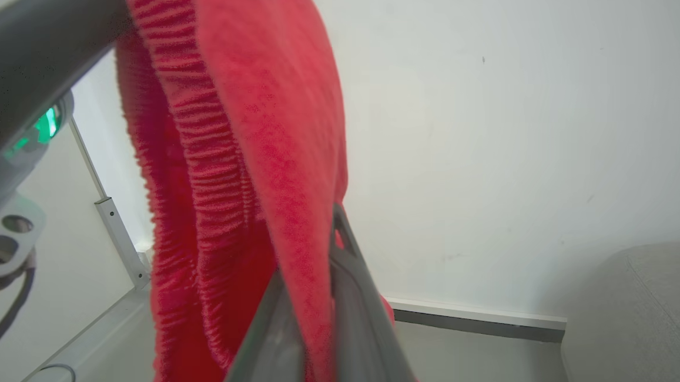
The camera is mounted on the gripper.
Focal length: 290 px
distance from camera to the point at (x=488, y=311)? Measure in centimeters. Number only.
65.8
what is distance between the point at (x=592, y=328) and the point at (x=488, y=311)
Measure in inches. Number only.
12.0
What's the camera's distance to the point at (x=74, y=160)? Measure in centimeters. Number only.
68.7
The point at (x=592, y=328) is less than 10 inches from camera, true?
no
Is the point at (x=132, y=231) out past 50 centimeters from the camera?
yes
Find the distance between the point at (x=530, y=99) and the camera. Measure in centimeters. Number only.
45.4
